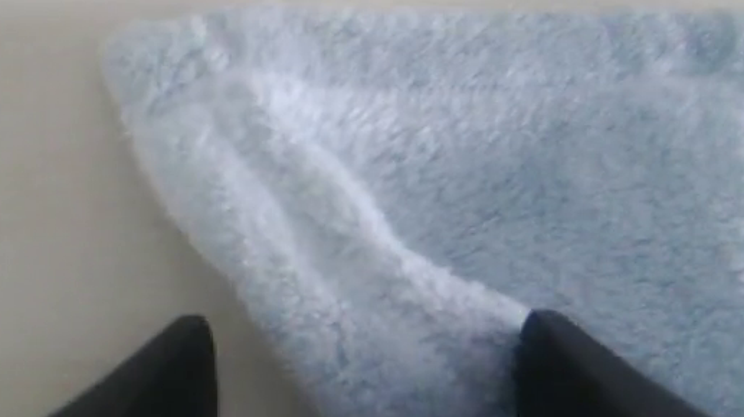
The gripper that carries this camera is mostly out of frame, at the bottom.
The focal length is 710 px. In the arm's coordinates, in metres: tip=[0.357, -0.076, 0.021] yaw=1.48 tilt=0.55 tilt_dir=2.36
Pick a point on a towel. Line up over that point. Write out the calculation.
Towel: pixel (403, 180)
Spot straight below the gripper: (368, 393)
Offset right in the image ≈ 0.015 m
Offset up in the image ≈ 0.040 m
Image right, in the arm's axes = (cos(yaw), sin(yaw)) = (cos(1.48), sin(1.48)) = (0.091, 0.996)
Image up, in the arm's axes = (-sin(yaw), cos(yaw)) = (-0.996, 0.091)
Move = offset right × image right + offset up × image up = 0.015 × (0.091, 0.996) + 0.040 × (-0.996, 0.091) = (-0.038, 0.019) m
Goal = tip + move = (0.357, -0.076) + (-0.038, 0.019) = (0.319, -0.057) m
Length of the move = √((-0.038)² + 0.019²) = 0.042 m
Lined up before moving (within 0.02 m)? 0.042 ≥ 0.02, so no
